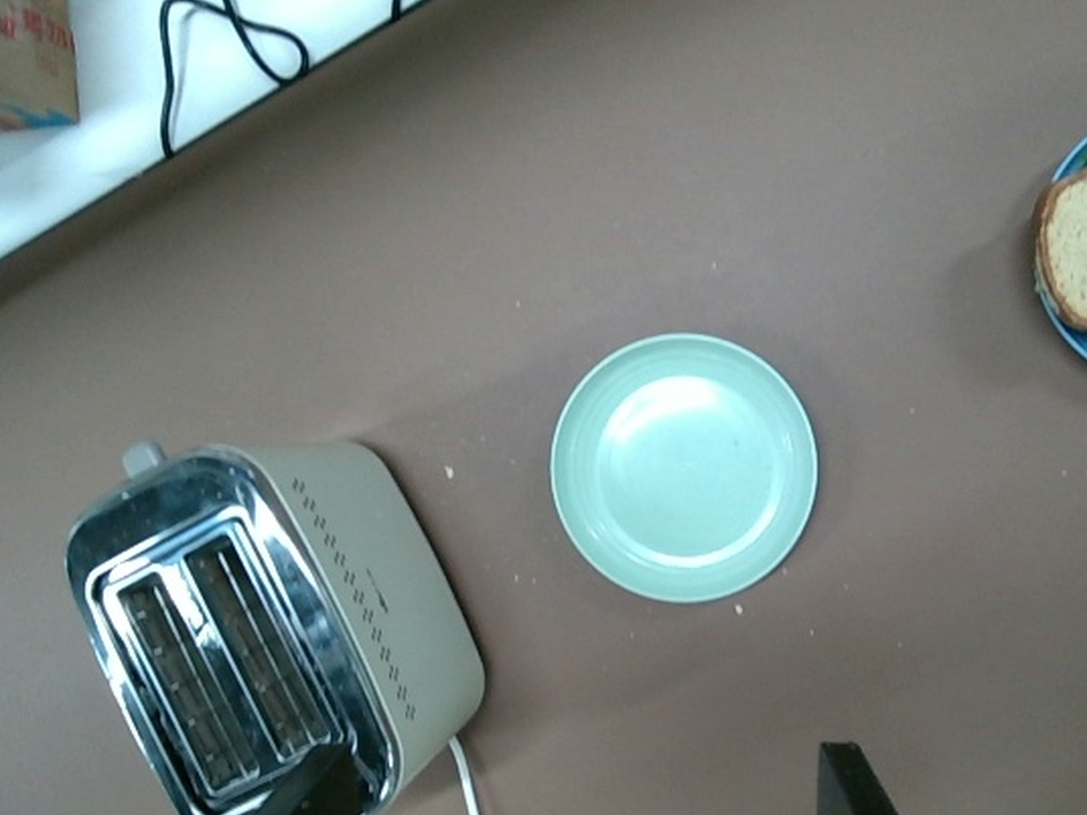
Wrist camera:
For the shortest reach from an image edge to the toaster @ (264,597), should the arm enter from the left or right edge?
=> left
For someone behind the camera facing the same way, is the toaster @ (264,597) on their left-hand side?
=> yes
